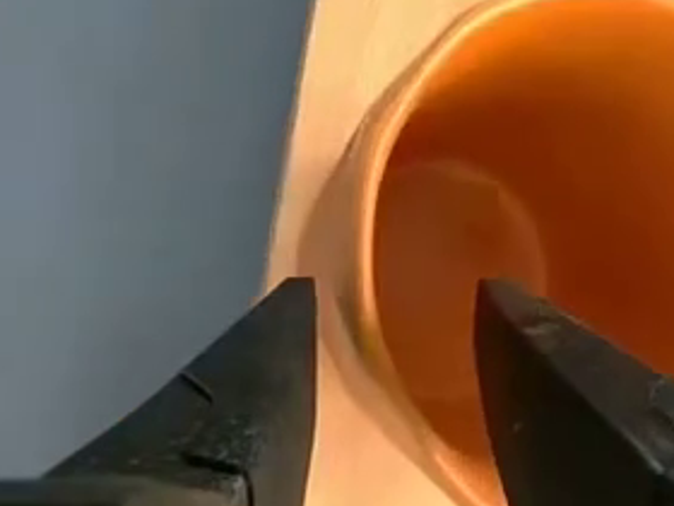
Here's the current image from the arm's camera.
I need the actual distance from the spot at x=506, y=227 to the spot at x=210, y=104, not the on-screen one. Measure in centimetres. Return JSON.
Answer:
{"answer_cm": 10.6}
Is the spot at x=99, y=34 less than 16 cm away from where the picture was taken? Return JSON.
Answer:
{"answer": false}
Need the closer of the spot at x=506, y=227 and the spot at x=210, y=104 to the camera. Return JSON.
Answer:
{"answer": "spot at x=506, y=227"}
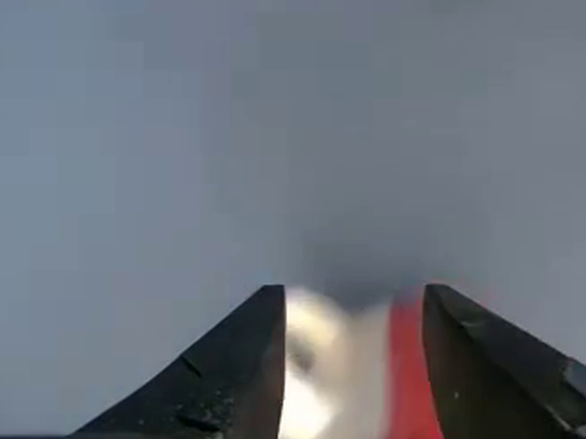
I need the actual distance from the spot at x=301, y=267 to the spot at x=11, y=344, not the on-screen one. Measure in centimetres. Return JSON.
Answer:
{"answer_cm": 14.1}
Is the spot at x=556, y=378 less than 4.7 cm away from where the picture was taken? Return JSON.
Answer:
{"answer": false}
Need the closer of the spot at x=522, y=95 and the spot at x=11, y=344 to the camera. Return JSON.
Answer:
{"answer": "spot at x=522, y=95"}
